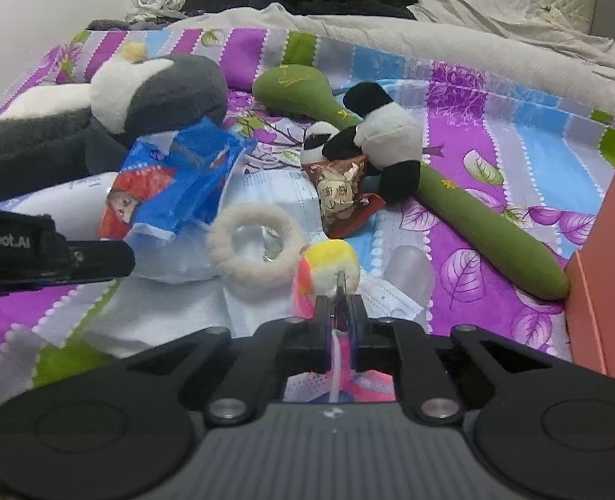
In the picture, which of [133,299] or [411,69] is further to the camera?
[411,69]

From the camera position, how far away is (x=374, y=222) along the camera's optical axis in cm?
27.2

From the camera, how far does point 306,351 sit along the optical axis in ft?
0.33

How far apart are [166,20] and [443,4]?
4.063ft

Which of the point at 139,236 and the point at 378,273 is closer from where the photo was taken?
the point at 139,236

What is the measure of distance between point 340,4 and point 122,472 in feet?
3.00

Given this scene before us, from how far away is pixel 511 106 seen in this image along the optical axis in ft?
1.26

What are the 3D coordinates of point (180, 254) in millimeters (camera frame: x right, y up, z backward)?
(-75, -3, -205)

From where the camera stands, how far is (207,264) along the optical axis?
0.697 feet

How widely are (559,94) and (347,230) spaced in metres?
0.42

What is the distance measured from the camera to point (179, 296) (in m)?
0.21

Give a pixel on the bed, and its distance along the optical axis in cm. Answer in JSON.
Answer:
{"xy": [476, 75], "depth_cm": 42.1}

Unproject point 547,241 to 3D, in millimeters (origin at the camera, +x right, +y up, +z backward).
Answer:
(196, 3, -250)

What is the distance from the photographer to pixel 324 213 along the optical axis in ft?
0.86

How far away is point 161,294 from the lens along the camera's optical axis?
21.5 cm

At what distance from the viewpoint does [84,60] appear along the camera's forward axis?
573 mm

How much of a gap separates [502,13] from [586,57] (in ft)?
0.83

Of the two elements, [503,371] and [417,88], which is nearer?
[503,371]
